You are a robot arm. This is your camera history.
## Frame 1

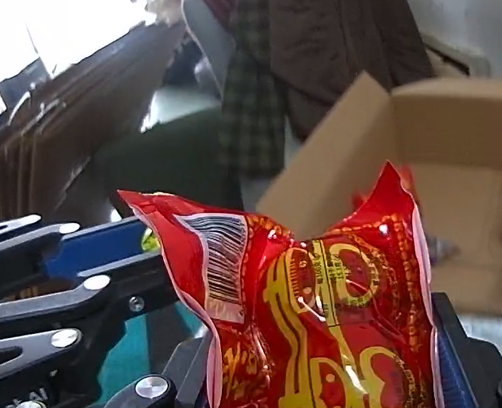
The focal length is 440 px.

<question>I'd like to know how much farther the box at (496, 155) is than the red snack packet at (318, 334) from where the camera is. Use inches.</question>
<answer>11.6</answer>
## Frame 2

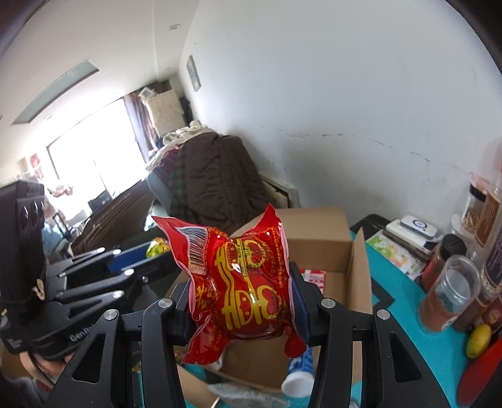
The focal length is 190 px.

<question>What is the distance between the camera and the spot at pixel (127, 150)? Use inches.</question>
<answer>111.5</answer>
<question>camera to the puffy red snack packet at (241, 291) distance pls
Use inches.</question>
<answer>3.6</answer>
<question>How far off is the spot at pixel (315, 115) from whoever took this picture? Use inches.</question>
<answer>20.7</answer>
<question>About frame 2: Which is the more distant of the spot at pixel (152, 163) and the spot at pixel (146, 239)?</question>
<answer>spot at pixel (152, 163)</answer>
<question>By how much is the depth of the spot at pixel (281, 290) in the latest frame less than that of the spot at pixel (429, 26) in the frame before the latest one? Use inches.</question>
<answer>35.6</answer>
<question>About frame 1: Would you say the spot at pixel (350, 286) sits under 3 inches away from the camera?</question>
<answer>no</answer>
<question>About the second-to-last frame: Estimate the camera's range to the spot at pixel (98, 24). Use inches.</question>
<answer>129.9</answer>
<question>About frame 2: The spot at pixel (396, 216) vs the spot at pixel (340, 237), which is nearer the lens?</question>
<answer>spot at pixel (340, 237)</answer>
